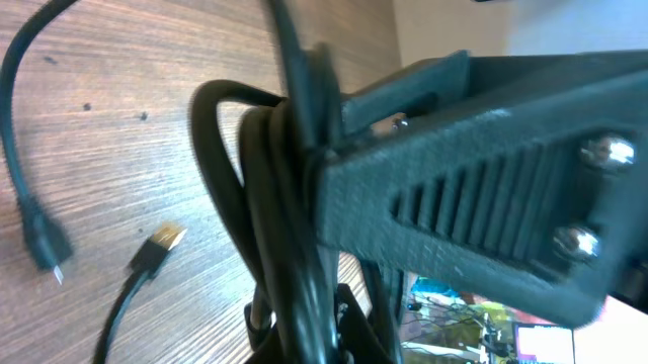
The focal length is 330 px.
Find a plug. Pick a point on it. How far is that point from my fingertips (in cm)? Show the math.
Where the fingertips would meet: at (321, 299), depth ~ 9.5 cm
Plug: at (46, 238), depth ~ 19.4 cm
Ahead = object depth - fingertip depth = 19.4 - 9.5 = 9.9 cm
Right of the fingertips ~ -16.5 cm
Down from the fingertips ~ -0.1 cm
Straight-line distance = sqrt(ahead**2 + right**2 + down**2) = sqrt(9.9**2 + (-16.5)**2 + (-0.1)**2) = 19.2 cm
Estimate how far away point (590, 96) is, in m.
0.062
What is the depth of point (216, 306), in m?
0.299
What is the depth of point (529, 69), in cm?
9.3
